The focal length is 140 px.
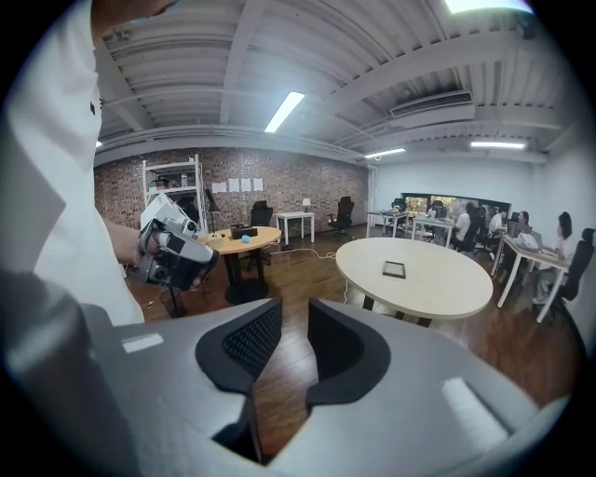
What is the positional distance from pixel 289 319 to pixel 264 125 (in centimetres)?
294.6

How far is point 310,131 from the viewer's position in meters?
2.523

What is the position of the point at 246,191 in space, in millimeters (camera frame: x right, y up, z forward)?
(-984, 835, 2468)

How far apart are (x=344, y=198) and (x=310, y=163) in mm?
1157

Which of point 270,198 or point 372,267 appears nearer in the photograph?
point 372,267

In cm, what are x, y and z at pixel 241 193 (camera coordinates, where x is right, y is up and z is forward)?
(-105.7, 79.0, 242.6)

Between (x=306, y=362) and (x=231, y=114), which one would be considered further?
(x=231, y=114)

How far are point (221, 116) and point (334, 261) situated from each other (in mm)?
2704

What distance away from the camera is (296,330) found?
0.958 meters

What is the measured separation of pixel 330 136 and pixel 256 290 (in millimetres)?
3292

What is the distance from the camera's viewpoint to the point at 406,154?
9.231ft

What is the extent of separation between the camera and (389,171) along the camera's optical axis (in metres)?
3.688

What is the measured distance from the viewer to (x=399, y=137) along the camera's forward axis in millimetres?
2534

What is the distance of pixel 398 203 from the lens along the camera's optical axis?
3424 millimetres

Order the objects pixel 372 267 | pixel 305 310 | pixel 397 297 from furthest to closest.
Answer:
pixel 305 310
pixel 372 267
pixel 397 297

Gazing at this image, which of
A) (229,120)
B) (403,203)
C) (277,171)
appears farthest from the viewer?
(403,203)

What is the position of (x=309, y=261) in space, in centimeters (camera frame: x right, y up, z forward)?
(15.3, -37.4, 210.2)

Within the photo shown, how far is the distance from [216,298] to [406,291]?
1.503m

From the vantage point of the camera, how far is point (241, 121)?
1.904m

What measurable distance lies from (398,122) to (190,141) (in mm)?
3414

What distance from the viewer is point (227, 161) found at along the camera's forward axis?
2181 millimetres

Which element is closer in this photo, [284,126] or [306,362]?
[306,362]

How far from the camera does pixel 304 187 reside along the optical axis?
3128 millimetres
